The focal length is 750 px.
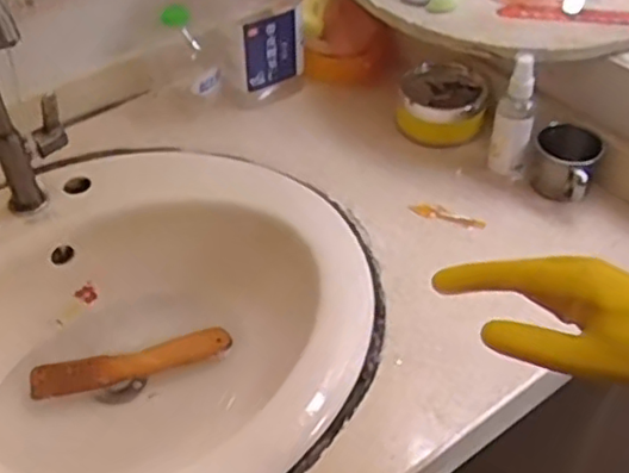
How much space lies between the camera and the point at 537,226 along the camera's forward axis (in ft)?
2.537

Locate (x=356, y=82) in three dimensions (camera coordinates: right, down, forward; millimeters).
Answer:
(53, -194, 951)

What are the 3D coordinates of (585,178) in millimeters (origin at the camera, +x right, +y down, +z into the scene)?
(269, -58, 755)

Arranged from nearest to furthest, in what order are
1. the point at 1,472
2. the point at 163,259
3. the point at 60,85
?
the point at 1,472 → the point at 163,259 → the point at 60,85

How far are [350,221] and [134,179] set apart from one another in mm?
242

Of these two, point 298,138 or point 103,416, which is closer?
point 103,416

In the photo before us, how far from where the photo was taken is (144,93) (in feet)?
3.005

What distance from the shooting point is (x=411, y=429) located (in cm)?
61.0

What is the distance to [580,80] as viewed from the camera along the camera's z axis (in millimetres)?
804

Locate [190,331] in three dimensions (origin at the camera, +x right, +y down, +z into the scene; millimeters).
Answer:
(-133, 102, 807)

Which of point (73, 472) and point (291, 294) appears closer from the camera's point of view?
point (73, 472)

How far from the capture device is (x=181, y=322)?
31.83 inches

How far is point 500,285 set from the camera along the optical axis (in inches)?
18.01

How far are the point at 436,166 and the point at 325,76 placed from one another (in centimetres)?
20.3

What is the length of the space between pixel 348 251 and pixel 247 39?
29.2 centimetres

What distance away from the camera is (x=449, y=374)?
647mm

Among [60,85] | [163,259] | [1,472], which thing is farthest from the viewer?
[60,85]

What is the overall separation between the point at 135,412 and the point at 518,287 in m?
0.435

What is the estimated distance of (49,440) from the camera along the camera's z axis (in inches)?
27.50

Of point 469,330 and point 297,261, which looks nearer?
point 469,330

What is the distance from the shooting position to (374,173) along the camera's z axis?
840 millimetres

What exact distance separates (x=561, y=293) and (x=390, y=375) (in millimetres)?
242

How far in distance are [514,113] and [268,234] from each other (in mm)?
283
